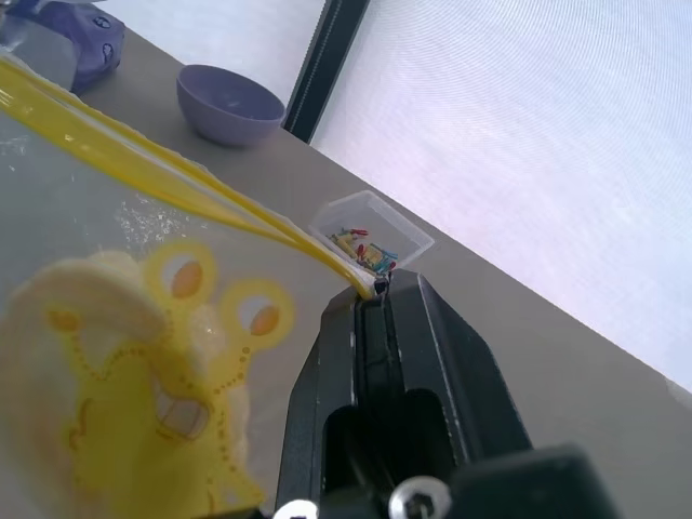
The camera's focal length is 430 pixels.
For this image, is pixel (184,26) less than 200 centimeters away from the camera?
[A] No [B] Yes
B
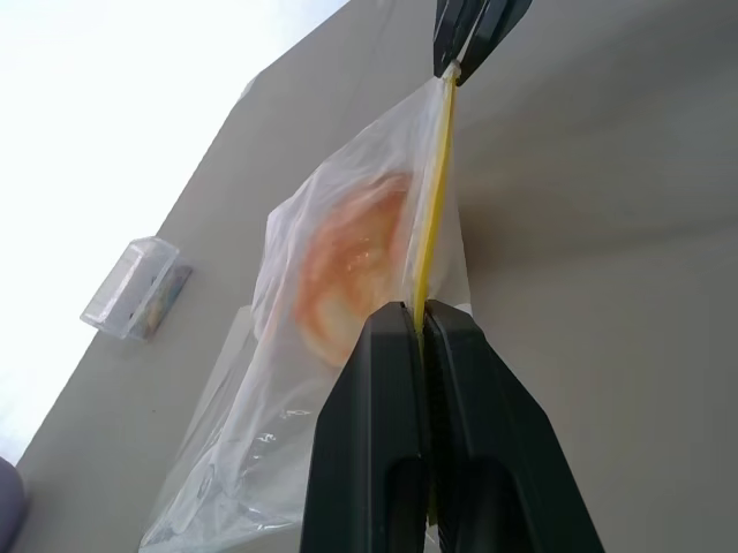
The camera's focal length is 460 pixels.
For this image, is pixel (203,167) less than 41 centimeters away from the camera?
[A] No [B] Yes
A
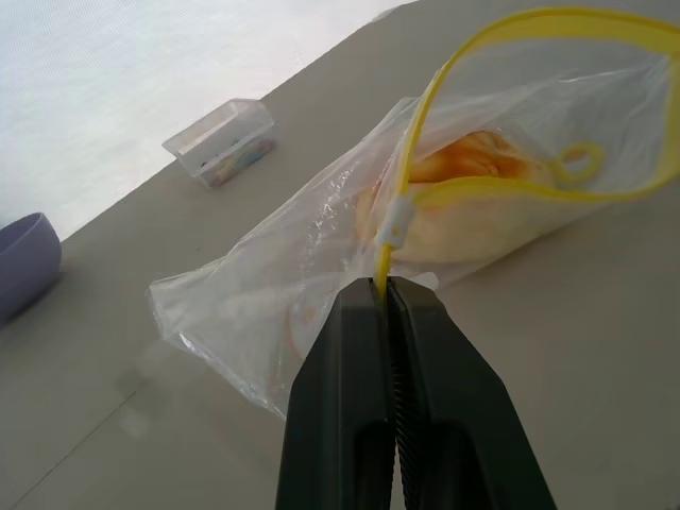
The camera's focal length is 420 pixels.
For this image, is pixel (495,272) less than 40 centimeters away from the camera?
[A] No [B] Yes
B
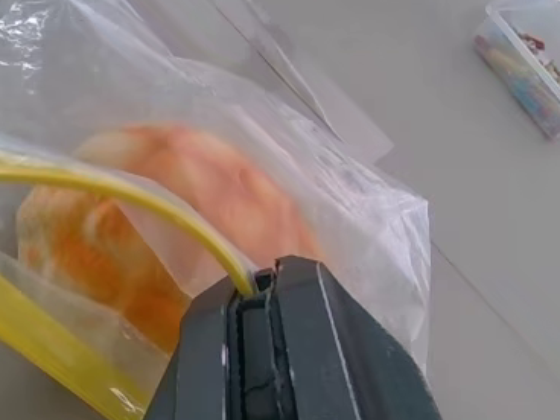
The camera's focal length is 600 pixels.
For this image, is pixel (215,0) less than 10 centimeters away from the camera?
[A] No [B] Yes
A
